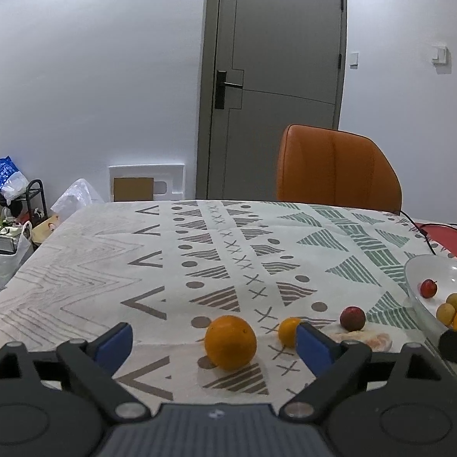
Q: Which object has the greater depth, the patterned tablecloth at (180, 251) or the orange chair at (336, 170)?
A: The orange chair
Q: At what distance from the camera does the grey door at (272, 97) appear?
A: 147.0 centimeters
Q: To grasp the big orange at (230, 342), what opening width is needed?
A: 3.9 centimeters
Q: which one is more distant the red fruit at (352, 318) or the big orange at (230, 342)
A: The red fruit
